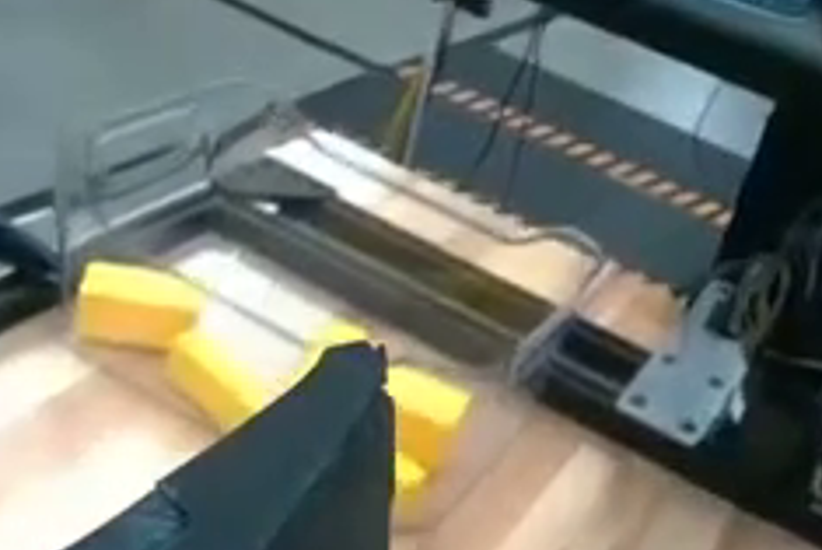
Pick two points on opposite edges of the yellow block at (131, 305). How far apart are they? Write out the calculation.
True span ≈ 6.2 cm
Edges: (77, 299), (198, 314)
Span in pixels = √((198 - 77)² + (314 - 299)²) = 122 px
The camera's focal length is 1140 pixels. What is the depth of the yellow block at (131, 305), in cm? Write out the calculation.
Depth = focal length × true span / span in pixels = 1140 × 6.2 / 122 = 57.9 cm
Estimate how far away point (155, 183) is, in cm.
66.3
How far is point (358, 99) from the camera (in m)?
3.169
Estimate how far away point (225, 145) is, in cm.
75.7
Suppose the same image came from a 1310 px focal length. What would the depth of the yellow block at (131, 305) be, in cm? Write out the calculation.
Depth = focal length × true span / span in pixels = 1310 × 6.2 / 122 = 66.6 cm
